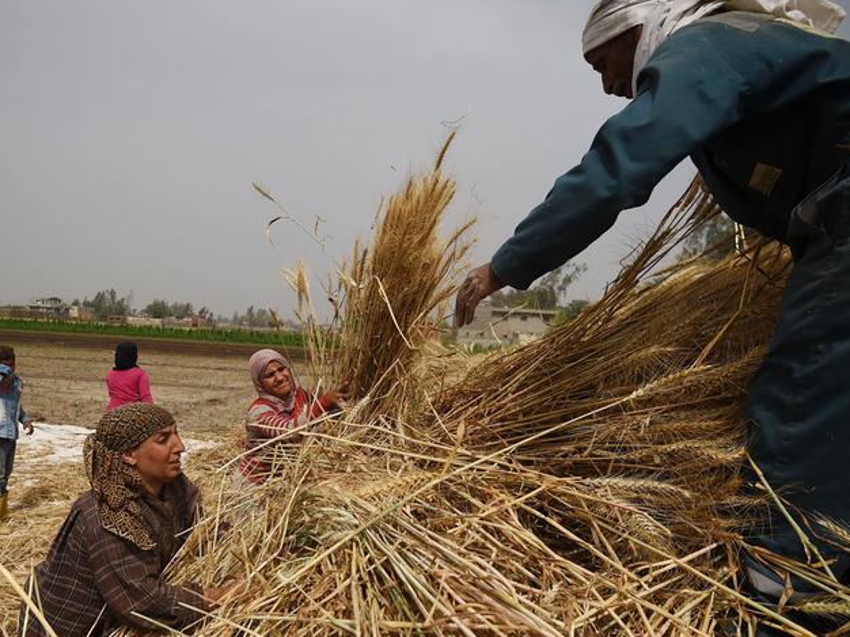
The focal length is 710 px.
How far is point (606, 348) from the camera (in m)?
1.909
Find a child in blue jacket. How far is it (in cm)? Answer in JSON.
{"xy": [0, 431], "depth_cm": 447.6}
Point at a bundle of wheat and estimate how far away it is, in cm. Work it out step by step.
Position in the image: (397, 291)
Endpoints: (356, 413), (451, 133)
Apparent size = sqrt((451 - 356)^2 + (413 - 133)^2) = 296 px
Physical size ≈ 89.5 cm
Depth = focal length * physical size / apparent size = 710 * 89.5 / 296 = 214.7 cm
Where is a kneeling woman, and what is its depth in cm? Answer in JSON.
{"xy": [117, 543], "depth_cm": 196.1}
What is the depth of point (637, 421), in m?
1.702
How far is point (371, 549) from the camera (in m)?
1.445
